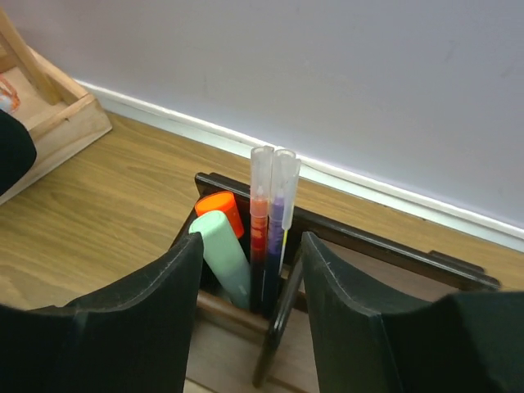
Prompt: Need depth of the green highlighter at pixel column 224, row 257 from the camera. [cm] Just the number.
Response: 19.6

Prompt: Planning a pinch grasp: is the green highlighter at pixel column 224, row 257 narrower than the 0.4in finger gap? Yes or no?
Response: No

